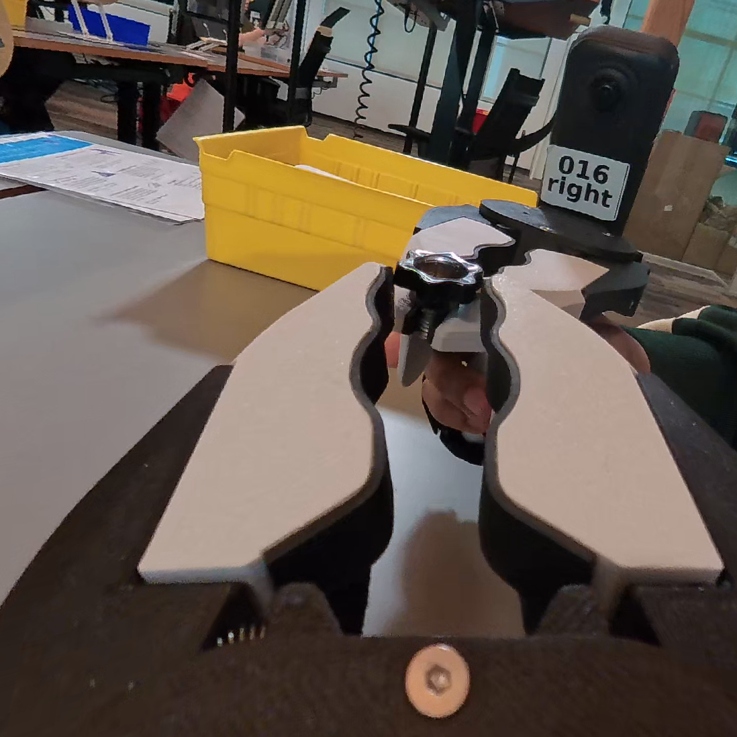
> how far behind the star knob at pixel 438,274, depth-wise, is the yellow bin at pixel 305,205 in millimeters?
The distance from the camera to the yellow bin at pixel 305,205 minus the distance to the star knob at pixel 438,274 comes out to 292 mm.
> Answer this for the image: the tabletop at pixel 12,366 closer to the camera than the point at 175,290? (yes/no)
yes
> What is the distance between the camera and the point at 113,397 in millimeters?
From where the picture was taken, the point at 113,397 is about 310 mm away.
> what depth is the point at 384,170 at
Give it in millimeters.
The range from the camera to the point at 384,170 is 591 mm.
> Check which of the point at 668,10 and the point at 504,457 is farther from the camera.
Of the two, the point at 668,10 and the point at 504,457, the farther is the point at 668,10.
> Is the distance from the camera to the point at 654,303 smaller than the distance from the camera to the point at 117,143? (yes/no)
no
